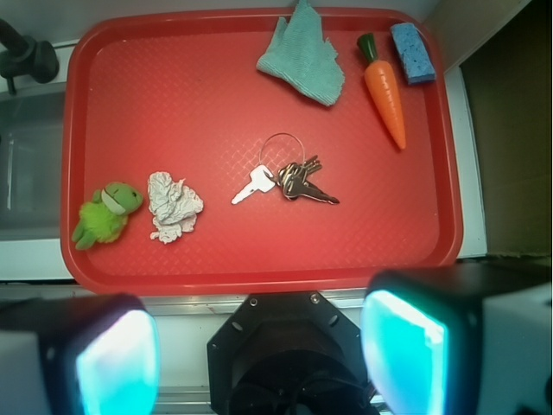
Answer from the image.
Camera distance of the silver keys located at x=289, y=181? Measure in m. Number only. 0.290
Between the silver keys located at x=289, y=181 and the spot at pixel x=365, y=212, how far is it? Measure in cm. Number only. 8.5
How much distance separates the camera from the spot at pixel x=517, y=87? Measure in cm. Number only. 23.9
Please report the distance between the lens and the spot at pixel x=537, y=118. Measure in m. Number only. 0.222
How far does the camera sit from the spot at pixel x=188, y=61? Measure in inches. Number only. 12.2
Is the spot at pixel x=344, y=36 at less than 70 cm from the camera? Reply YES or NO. YES.
